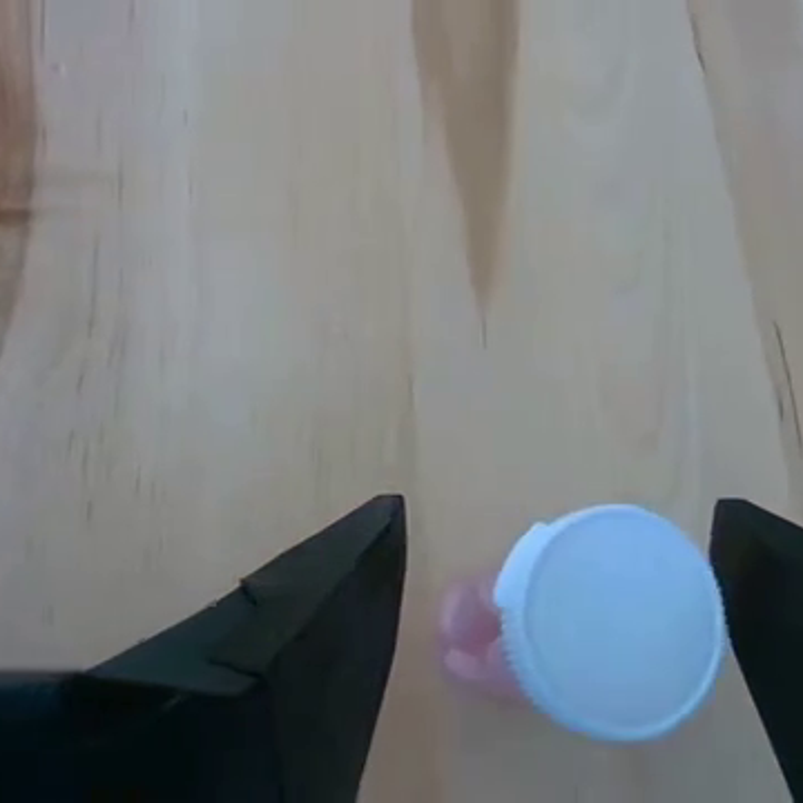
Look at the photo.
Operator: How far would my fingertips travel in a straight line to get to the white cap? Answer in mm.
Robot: approximately 29 mm
